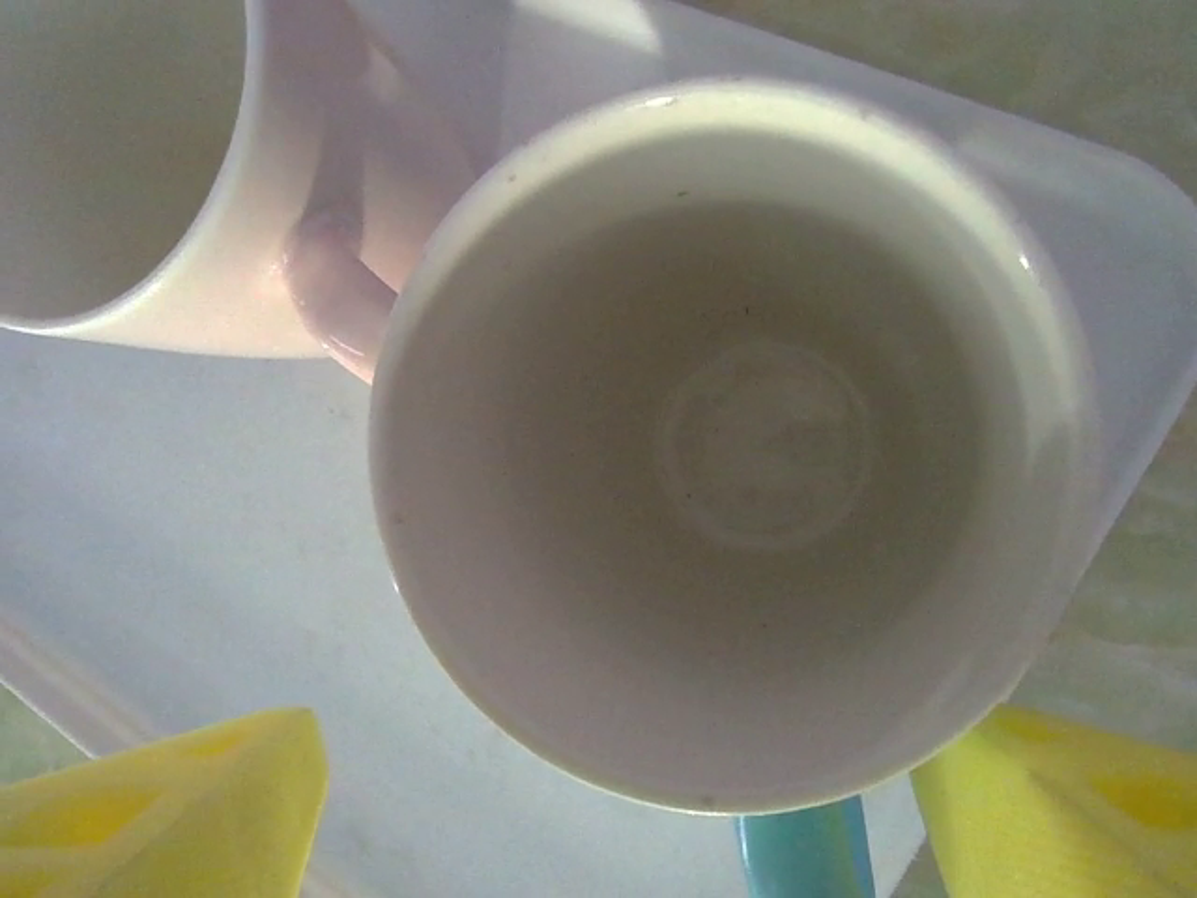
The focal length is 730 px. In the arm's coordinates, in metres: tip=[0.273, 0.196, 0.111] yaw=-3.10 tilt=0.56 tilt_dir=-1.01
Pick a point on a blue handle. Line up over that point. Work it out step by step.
Blue handle: at (805, 852)
Spot straight below the gripper: (617, 735)
Offset right in the picture: about 0.022 m
Offset up in the picture: about -0.013 m
Picture right, in the arm's axes = (cos(yaw), sin(yaw)) = (cos(-3.10), sin(-3.10)) = (-0.999, -0.042)
Picture up, in the arm's axes = (-sin(yaw), cos(yaw)) = (0.042, -0.999)
Move = offset right * picture right + offset up * picture up = 0.022 * (-0.999, -0.042) + (-0.013) * (0.042, -0.999) = (-0.023, 0.012) m
Target = tip + move = (0.273, 0.196) + (-0.023, 0.012) = (0.250, 0.208) m
Distance to move = sqrt((-0.023)^2 + 0.012^2) = 0.026 m
Already lined up (within 0.02 m)? 0.026 >= 0.02, so no
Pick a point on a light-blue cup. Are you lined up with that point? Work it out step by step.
Light-blue cup: at (730, 429)
Spot straight below the gripper: (617, 735)
Offset right in the picture: about 0.003 m
Offset up in the picture: about 0.045 m
Picture right, in the arm's axes = (cos(yaw), sin(yaw)) = (cos(-3.10), sin(-3.10)) = (-0.999, -0.042)
Picture up, in the arm's axes = (-sin(yaw), cos(yaw)) = (0.042, -0.999)
Move = offset right * picture right + offset up * picture up = 0.003 * (-0.999, -0.042) + 0.045 * (0.042, -0.999) = (-0.001, -0.045) m
Target = tip + move = (0.273, 0.196) + (-0.001, -0.045) = (0.272, 0.151) m
Distance to move = sqrt((-0.001)^2 + (-0.045)^2) = 0.045 m
Lined up (within 0.02 m)? 0.045 >= 0.02, so no
